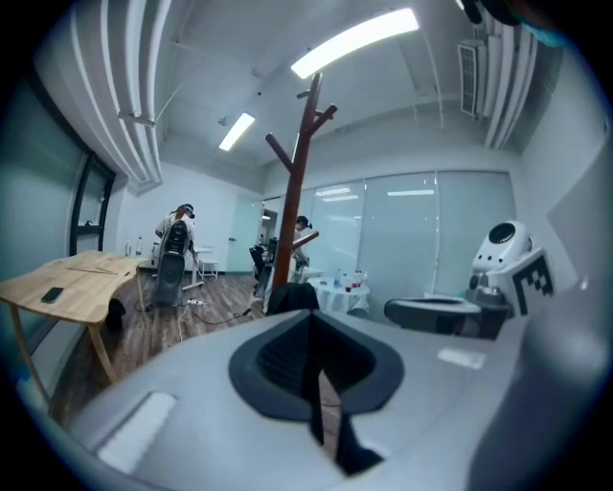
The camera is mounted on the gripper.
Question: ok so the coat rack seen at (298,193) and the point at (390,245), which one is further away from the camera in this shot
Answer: The point at (390,245)

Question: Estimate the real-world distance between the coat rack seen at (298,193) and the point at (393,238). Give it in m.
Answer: Around 2.06 meters

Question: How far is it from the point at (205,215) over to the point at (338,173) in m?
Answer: Around 3.33 meters

